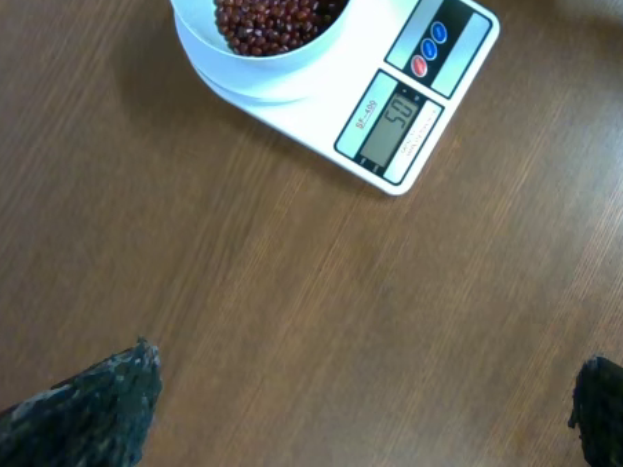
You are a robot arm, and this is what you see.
> How far is the fingertip position from the scale at (365,101) in centimeters? A rough figure will do.
approximately 26 cm
